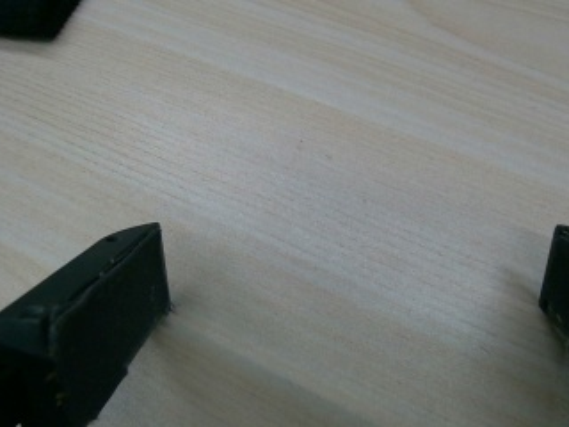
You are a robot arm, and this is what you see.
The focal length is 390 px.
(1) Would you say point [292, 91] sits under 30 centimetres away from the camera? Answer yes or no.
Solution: yes
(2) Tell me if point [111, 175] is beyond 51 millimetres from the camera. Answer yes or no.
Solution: yes
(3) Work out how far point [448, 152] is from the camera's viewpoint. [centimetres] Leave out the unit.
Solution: 11.7
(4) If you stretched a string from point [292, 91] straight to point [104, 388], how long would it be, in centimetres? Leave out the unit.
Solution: 10.2
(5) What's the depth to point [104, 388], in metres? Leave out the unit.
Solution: 0.067
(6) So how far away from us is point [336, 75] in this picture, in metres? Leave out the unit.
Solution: 0.134
